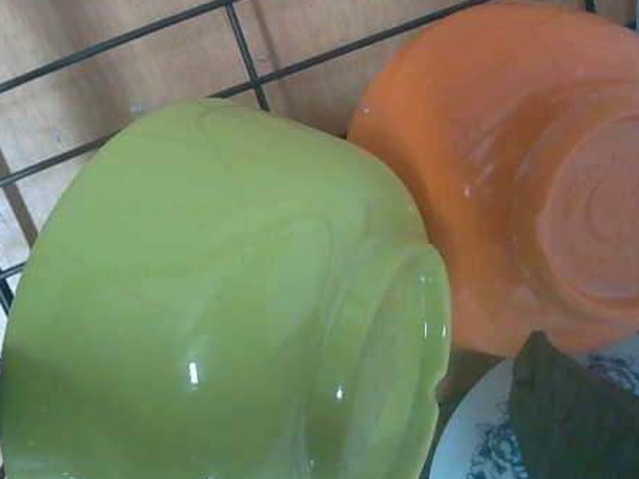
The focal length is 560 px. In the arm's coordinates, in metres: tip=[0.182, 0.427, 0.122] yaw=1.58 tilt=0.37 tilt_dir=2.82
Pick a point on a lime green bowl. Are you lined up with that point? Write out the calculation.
Lime green bowl: at (213, 330)
Spot straight below the gripper: (254, 381)
Error right in the picture ≈ -0.007 m
Error up in the picture ≈ 0.014 m
Picture right, in the arm's axes = (cos(yaw), sin(yaw)) = (cos(1.58), sin(1.58)) = (-0.009, 1.000)
Picture up, in the arm's axes = (-sin(yaw), cos(yaw)) = (-1.000, -0.009)
Move = error right × picture right + error up × picture up = -0.007 × (-0.009, 1.000) + 0.014 × (-1.000, -0.009) = (-0.014, -0.007) m
Target = tip + move = (0.182, 0.427) + (-0.014, -0.007) = (0.168, 0.420) m
Distance to move = √((-0.014)² + (-0.007)²) = 0.016 m
Lined up (within 0.02 m)? 0.016 < 0.02, so yes
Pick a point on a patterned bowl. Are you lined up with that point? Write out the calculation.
Patterned bowl: at (469, 472)
Spot straight below the gripper: (254, 381)
Error right in the picture ≈ 0.082 m
Error up in the picture ≈ -0.072 m
Picture right, in the arm's axes = (cos(yaw), sin(yaw)) = (cos(1.58), sin(1.58)) = (-0.009, 1.000)
Picture up, in the arm's axes = (-sin(yaw), cos(yaw)) = (-1.000, -0.009)
Move = error right × picture right + error up × picture up = 0.082 × (-0.009, 1.000) + (-0.072) × (-1.000, -0.009) = (0.071, 0.083) m
Target = tip + move = (0.182, 0.427) + (0.071, 0.083) = (0.253, 0.510) m
Distance to move = √(0.071² + 0.083²) = 0.109 m
Lined up (within 0.02 m)? 0.109 ≥ 0.02, so no
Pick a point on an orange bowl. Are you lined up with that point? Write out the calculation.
Orange bowl: at (541, 180)
Spot straight below the gripper: (254, 381)
Error right in the picture ≈ 0.075 m
Error up in the picture ≈ 0.030 m
Picture right, in the arm's axes = (cos(yaw), sin(yaw)) = (cos(1.58), sin(1.58)) = (-0.009, 1.000)
Picture up, in the arm's axes = (-sin(yaw), cos(yaw)) = (-1.000, -0.009)
Move = error right × picture right + error up × picture up = 0.075 × (-0.009, 1.000) + 0.030 × (-1.000, -0.009) = (-0.031, 0.075) m
Target = tip + move = (0.182, 0.427) + (-0.031, 0.075) = (0.151, 0.502) m
Distance to move = √((-0.031)² + 0.075²) = 0.081 m
Lined up (within 0.02 m)? 0.081 ≥ 0.02, so no
